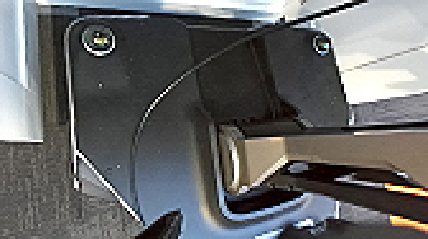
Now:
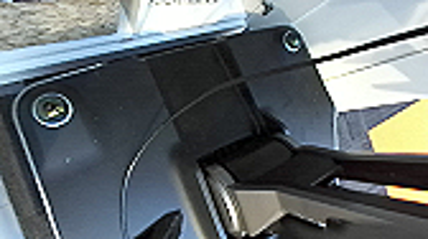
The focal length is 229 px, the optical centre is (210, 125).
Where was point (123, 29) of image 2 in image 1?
[169, 4]
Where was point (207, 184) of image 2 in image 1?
[217, 141]
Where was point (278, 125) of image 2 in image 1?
[294, 110]
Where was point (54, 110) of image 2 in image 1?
[100, 39]
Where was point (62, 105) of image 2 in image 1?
[107, 38]
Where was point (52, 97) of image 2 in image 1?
[101, 29]
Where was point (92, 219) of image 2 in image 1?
[107, 143]
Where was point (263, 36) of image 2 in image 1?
[295, 35]
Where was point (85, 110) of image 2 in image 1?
[124, 50]
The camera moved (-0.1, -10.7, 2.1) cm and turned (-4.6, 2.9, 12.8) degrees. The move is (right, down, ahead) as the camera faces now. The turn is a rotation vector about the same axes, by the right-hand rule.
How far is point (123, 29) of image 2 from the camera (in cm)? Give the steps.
In image 1: (169, 4)
Lens distortion: small
Without the rotation = (169, 4) rotated by (4.6, -2.9, -12.8) degrees = (125, -8)
Disparity in y = -8 - 29 = -37 px
Pixels from centre = -8 - 125 = -133 px
Depth = (focal length * move down - pixels from centre * move ahead) / disparity = (229 * (-10.7) - (-133) * 2.1) / (-37) = (-2450.3 - (-279.3)) / (-37) = -2171 / (-37) = 58.7 cm
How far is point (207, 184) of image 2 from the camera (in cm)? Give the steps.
In image 1: (217, 141)
Lens distortion: small
Without the rotation = (217, 141) rotated by (4.6, -2.9, -12.8) degrees = (207, 122)
Disparity in y = 122 - 184 = -62 px
Pixels from centre = 122 - 125 = -3 px
Depth = (focal length * move down - pixels from centre * move ahead) / disparity = (229 * (-10.7) - (-3) * 2.1) / (-62) = (-2450.3 - (-6.3)) / (-62) = -2444 / (-62) = 39.4 cm
